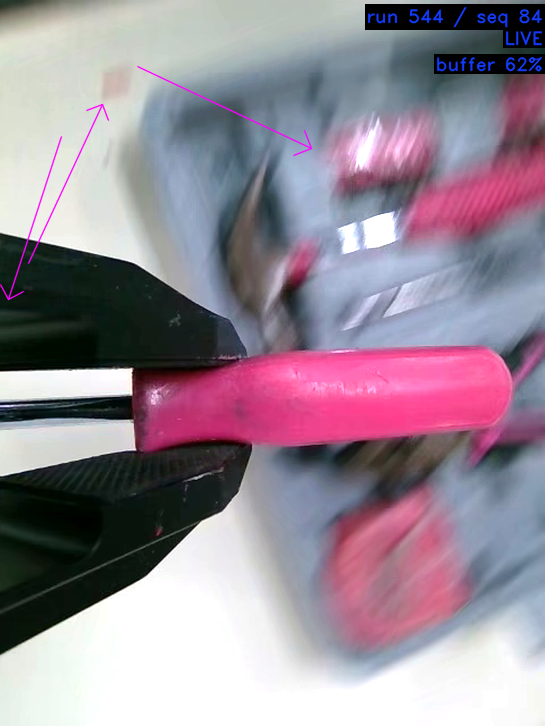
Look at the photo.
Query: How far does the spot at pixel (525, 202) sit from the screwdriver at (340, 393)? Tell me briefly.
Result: distance from the screwdriver at (340, 393) to the spot at pixel (525, 202) is roughly 161 mm
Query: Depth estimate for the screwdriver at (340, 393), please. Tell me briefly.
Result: The estimated depth of the screwdriver at (340, 393) from the camera is 92 mm.
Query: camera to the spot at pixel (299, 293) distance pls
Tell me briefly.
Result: From the lens, the spot at pixel (299, 293) is about 175 mm away.
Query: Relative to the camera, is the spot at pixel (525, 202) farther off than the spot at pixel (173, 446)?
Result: yes
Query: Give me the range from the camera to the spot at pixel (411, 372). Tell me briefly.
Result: The camera is separated from the spot at pixel (411, 372) by 96 mm.
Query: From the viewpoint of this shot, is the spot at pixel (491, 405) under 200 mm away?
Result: yes
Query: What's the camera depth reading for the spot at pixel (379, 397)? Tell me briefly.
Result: The spot at pixel (379, 397) appears at a camera distance of 94 mm.
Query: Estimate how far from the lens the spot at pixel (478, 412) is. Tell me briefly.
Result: The spot at pixel (478, 412) has a depth from the camera of 99 mm.
